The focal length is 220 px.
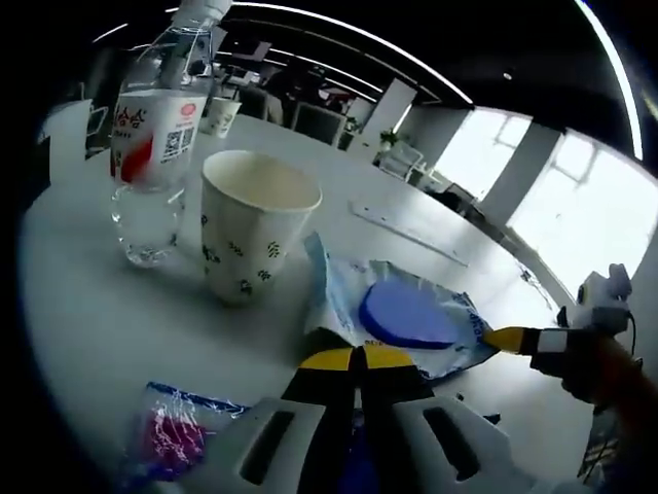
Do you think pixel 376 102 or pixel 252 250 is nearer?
pixel 252 250

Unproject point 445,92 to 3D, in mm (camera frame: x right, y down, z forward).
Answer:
(2228, -3789, 3692)

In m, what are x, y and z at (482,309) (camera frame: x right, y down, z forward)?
(0.215, 0.090, 0.299)

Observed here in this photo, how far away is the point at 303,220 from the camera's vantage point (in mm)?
105

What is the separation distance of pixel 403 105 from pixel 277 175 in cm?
576.3

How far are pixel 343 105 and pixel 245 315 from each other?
244.93 inches

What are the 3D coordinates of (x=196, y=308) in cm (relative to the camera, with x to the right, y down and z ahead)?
(-9.4, 3.3, 10.6)

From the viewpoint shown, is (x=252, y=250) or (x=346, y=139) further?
(x=346, y=139)

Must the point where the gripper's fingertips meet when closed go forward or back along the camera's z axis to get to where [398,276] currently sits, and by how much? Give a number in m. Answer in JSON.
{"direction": "forward", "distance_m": 0.100}

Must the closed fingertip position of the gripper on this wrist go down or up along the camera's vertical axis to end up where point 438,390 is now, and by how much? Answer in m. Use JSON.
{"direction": "down", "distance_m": 0.061}

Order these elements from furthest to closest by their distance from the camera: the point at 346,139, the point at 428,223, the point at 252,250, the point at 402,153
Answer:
the point at 402,153, the point at 346,139, the point at 428,223, the point at 252,250

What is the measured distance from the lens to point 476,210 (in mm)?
2366

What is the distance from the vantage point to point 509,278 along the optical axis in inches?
23.34

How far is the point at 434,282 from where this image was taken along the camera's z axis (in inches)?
11.15

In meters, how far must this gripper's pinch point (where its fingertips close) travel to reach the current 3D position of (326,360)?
0.034

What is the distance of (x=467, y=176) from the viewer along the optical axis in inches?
122.55

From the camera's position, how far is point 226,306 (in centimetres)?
11.9

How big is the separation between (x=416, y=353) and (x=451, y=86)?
4.662 m

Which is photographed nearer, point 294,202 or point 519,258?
point 294,202

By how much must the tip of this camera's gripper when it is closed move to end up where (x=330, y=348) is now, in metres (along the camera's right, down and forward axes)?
(-0.011, 0.012, 0.010)

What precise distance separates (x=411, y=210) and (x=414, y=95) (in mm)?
5547

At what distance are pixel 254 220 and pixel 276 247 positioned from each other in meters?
0.022

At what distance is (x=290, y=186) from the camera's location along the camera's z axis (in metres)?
0.127

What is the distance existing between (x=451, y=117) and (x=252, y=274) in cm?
518.7

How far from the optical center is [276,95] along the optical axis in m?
1.443

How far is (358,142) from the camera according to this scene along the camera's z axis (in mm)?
2641

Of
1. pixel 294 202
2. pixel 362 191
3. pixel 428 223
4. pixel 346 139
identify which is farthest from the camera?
pixel 346 139
